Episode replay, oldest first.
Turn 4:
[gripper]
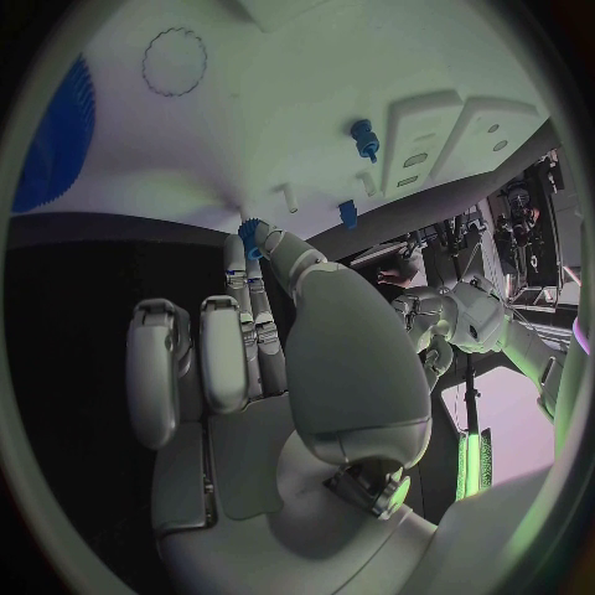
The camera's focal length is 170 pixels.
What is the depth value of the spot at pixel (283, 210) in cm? Depth: 15.8 cm.
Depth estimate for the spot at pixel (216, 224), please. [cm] Estimated at 13.6 cm.
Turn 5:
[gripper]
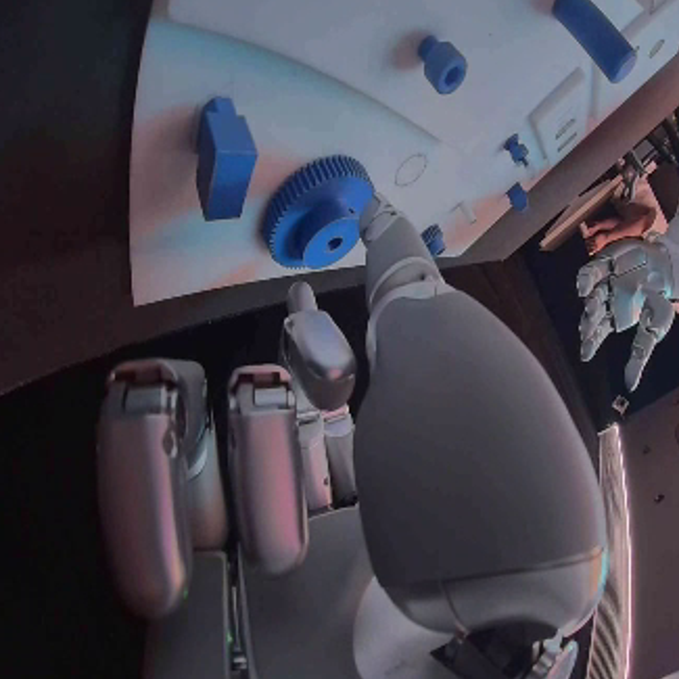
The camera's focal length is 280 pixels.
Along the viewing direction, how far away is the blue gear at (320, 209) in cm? Somewhere near 12.8 cm.
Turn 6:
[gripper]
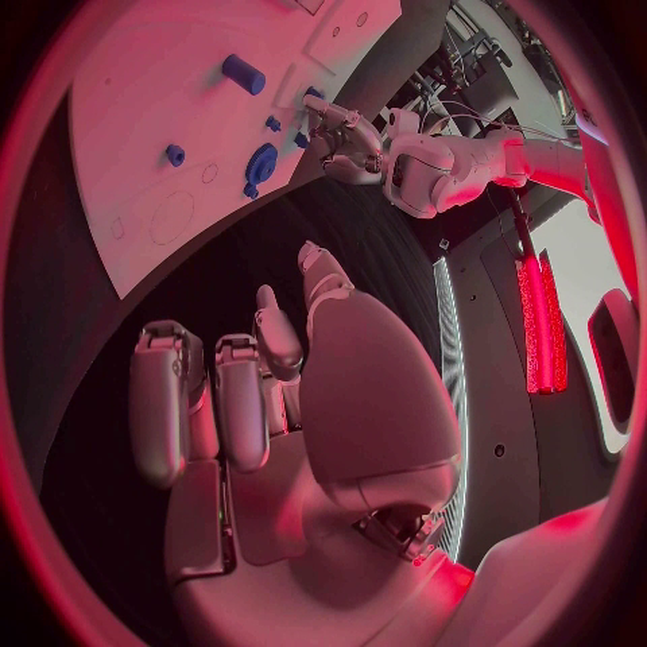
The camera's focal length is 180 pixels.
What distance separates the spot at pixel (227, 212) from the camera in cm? Roughly 26.2 cm from the viewpoint.
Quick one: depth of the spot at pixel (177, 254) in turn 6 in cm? 21.5 cm, roughly.
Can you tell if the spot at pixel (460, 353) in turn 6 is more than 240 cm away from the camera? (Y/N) N
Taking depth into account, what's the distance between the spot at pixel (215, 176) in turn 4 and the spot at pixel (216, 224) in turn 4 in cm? Looks like 5.4 cm.
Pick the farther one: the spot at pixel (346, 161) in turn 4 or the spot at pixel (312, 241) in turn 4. The spot at pixel (312, 241) in turn 4, by depth.
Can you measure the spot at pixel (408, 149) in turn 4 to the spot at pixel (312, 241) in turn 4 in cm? Roughly 20.7 cm in a straight line.
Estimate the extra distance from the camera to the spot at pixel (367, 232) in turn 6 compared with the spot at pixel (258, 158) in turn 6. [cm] It's 102.8 cm deeper.
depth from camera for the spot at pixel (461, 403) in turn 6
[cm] 104.7 cm, roughly.
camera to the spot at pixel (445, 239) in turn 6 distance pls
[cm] It's about 224.9 cm away.
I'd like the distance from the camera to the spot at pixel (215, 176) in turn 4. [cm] The spot at pixel (215, 176) in turn 4 sits about 8.6 cm away.
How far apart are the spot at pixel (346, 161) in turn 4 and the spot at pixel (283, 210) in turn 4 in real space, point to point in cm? approx 7.2 cm
